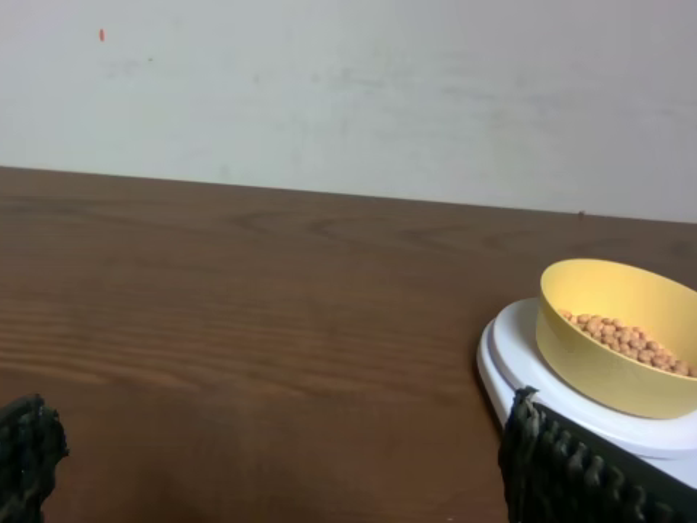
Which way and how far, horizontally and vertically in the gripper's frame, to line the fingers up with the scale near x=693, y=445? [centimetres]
24.2cm to the right, 14.7cm down

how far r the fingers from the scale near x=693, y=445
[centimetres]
31.2cm

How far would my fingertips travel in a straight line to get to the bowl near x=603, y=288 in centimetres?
33.7cm

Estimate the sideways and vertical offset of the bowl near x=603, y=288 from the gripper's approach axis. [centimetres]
23.0cm to the right, 9.5cm down

